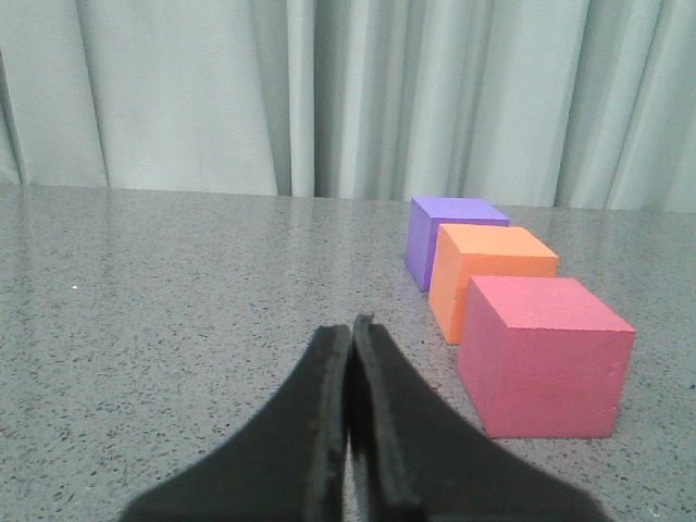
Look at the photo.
1. A rope from the camera is just long enough to reach the pink foam cube seen at 545,358. Would it reach the purple foam cube seen at 431,212 too?
A) yes
B) no
B
2. If this photo were rotated 90 degrees counterclockwise, would the pink foam cube seen at 545,358 end up below or above the purple foam cube seen at 431,212?
A) above
B) below
A
3. If the pink foam cube seen at 545,358 and the purple foam cube seen at 431,212 got mixed up and traded places, where would the purple foam cube seen at 431,212 sit relative to the pink foam cube seen at 545,358 afterward, left or right?
A) left
B) right
B
4. A gripper starting at the camera moves straight at a fixed speed. Which of the pink foam cube seen at 545,358 or the purple foam cube seen at 431,212 takes less time to reach?
A) the purple foam cube
B) the pink foam cube
B
